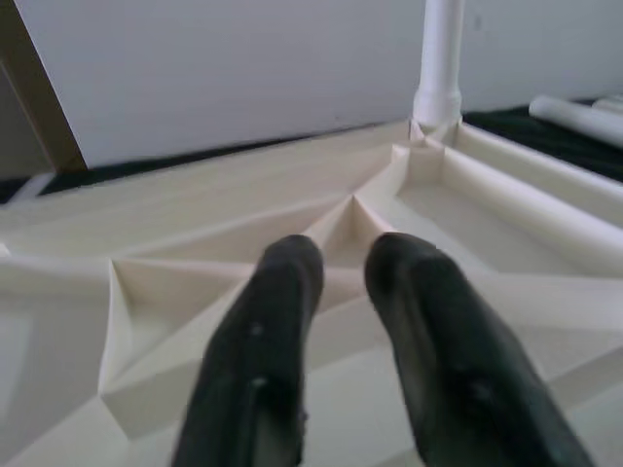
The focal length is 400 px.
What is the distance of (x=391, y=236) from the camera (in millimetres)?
94

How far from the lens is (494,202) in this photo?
282 millimetres

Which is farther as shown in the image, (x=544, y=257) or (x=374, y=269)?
(x=544, y=257)

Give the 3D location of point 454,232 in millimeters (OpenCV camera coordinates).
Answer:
(98, 0, 271)

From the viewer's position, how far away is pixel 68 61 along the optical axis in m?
0.412

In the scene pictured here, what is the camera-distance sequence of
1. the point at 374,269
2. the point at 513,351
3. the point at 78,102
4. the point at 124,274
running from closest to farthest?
1. the point at 513,351
2. the point at 374,269
3. the point at 124,274
4. the point at 78,102

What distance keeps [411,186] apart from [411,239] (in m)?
0.252

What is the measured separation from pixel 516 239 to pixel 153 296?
0.232 m

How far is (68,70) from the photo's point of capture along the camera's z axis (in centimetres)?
41.5

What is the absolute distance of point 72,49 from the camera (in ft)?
1.334

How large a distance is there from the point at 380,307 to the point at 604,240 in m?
0.197

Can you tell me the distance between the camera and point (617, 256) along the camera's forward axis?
20.8 cm

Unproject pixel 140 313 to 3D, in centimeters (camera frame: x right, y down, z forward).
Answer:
(-9.8, 4.6, 21.9)

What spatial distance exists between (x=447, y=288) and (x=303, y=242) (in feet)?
0.126

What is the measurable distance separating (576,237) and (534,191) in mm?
40

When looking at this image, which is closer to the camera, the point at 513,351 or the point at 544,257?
the point at 513,351

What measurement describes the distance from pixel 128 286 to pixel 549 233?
0.260 meters

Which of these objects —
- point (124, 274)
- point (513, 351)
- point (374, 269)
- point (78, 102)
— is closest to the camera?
point (513, 351)

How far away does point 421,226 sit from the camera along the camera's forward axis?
0.281 meters

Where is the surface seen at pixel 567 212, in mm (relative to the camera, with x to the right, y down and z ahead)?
(154, -12, 234)

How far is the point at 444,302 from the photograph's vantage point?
6.5cm

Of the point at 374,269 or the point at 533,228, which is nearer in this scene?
the point at 374,269

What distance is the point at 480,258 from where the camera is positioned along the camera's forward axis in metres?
0.245
